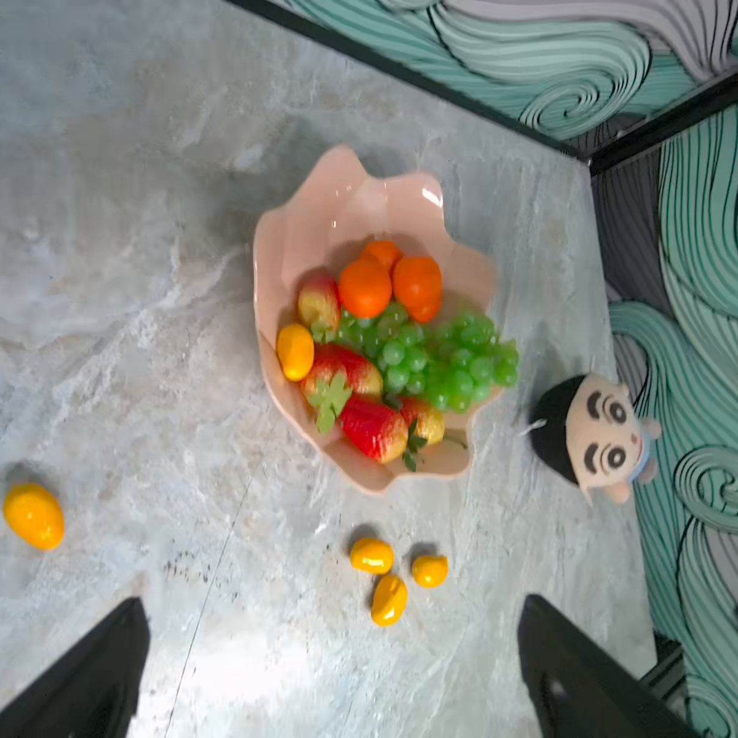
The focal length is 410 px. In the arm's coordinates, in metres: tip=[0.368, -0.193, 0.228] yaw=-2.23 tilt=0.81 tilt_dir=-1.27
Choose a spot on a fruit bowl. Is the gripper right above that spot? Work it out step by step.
Fruit bowl: at (349, 208)
Where the gripper would land: (167, 508)
Offset right in the picture ≈ 0.124 m
Offset up in the picture ≈ 0.224 m
Picture right, in the arm's axes = (cos(yaw), sin(yaw)) = (cos(-2.23), sin(-2.23)) = (-0.612, -0.790)
Picture up, in the arm's axes = (-sin(yaw), cos(yaw)) = (0.790, -0.612)
Move = offset right × picture right + offset up × picture up = 0.124 × (-0.612, -0.790) + 0.224 × (0.790, -0.612) = (0.101, -0.235) m
Target = tip + move = (0.368, -0.193) + (0.101, -0.235) = (0.469, -0.428) m
Distance to move = √(0.101² + (-0.235)²) = 0.256 m
Lined up (within 0.02 m)? 0.256 ≥ 0.02, so no
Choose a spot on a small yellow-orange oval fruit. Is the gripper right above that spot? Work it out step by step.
Small yellow-orange oval fruit: at (33, 513)
Where the gripper would land: (167, 508)
Offset right in the picture ≈ -0.073 m
Offset up in the picture ≈ 0.005 m
Picture right, in the arm's axes = (cos(yaw), sin(yaw)) = (cos(-2.23), sin(-2.23)) = (-0.612, -0.790)
Picture up, in the arm's axes = (-sin(yaw), cos(yaw)) = (0.790, -0.612)
Move = offset right × picture right + offset up × picture up = -0.073 × (-0.612, -0.790) + 0.005 × (0.790, -0.612) = (0.049, 0.055) m
Target = tip + move = (0.368, -0.193) + (0.049, 0.055) = (0.417, -0.138) m
Distance to move = √(0.049² + 0.055²) = 0.074 m
Lined up (within 0.02 m)? 0.074 ≥ 0.02, so no
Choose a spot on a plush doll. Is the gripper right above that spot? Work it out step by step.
Plush doll: at (591, 439)
Where the gripper would land: (167, 508)
Offset right in the picture ≈ 0.401 m
Offset up in the picture ≈ 0.046 m
Picture right, in the arm's axes = (cos(yaw), sin(yaw)) = (cos(-2.23), sin(-2.23)) = (-0.612, -0.790)
Picture up, in the arm's axes = (-sin(yaw), cos(yaw)) = (0.790, -0.612)
Move = offset right × picture right + offset up × picture up = 0.401 × (-0.612, -0.790) + 0.046 × (0.790, -0.612) = (-0.209, -0.345) m
Target = tip + move = (0.368, -0.193) + (-0.209, -0.345) = (0.159, -0.538) m
Distance to move = √((-0.209)² + (-0.345)²) = 0.403 m
Lined up (within 0.02 m)? 0.403 ≥ 0.02, so no
